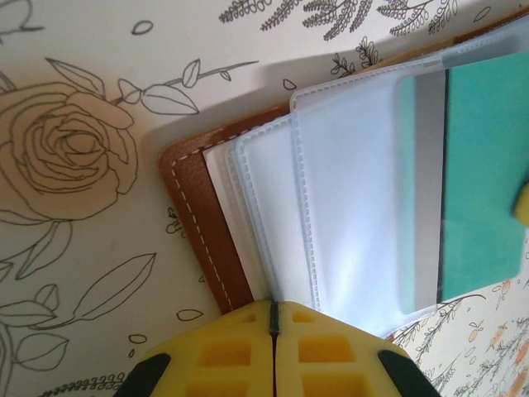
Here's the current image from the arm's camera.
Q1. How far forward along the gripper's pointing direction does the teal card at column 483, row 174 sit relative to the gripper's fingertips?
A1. 3.3 centimeters

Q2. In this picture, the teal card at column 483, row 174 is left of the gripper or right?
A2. right

